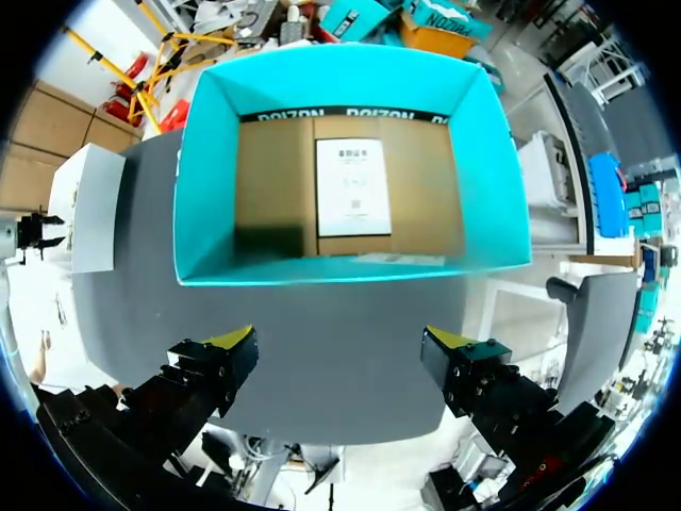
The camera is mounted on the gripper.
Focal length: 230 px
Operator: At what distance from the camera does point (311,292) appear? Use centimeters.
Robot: About 35.0 cm
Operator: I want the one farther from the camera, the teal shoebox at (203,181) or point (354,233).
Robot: Point (354,233)
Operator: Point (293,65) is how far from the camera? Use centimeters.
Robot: About 22.1 cm
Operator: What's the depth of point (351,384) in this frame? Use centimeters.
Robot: About 35.2 cm
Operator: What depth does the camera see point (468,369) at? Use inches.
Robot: About 2.7 in
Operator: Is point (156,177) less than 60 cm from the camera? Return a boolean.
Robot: True
